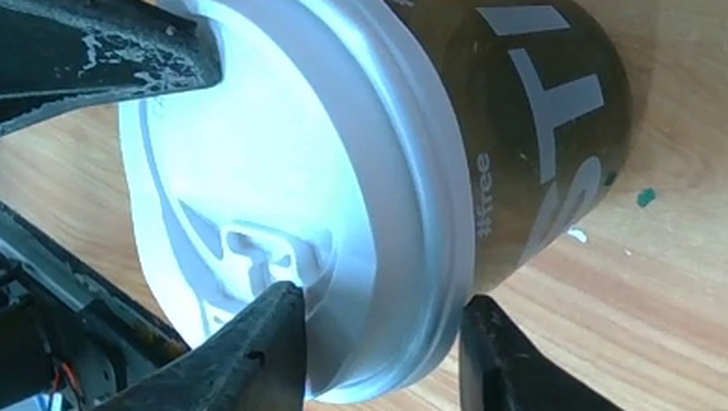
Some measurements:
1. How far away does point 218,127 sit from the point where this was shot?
146 mm, roughly.
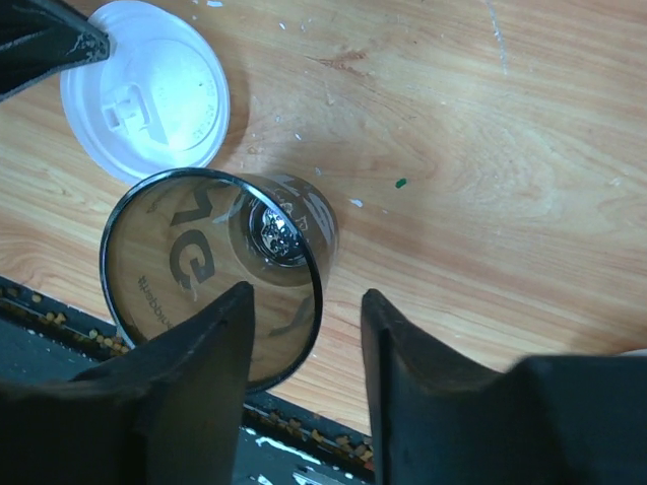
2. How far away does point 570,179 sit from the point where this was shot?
203 mm, roughly.
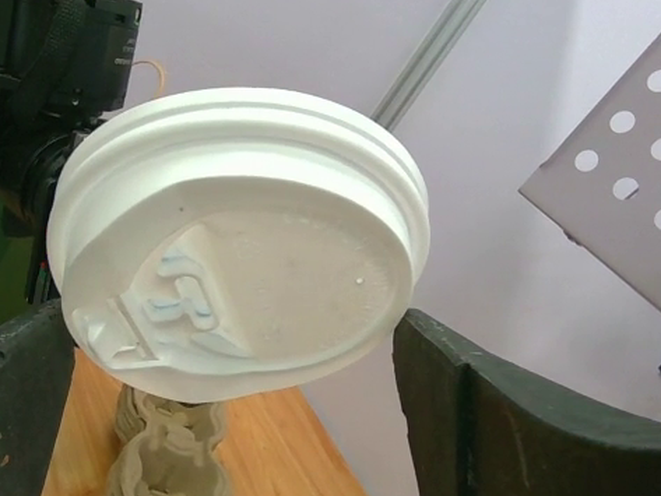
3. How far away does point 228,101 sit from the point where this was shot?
108 mm, roughly.
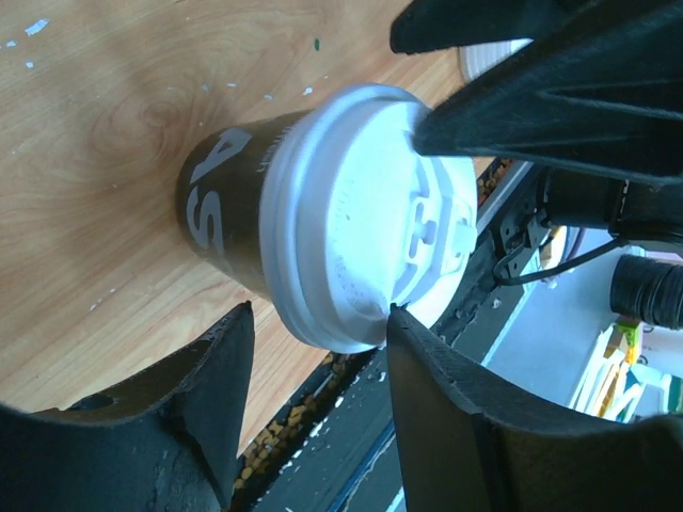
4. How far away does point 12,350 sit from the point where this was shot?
164 mm, roughly.
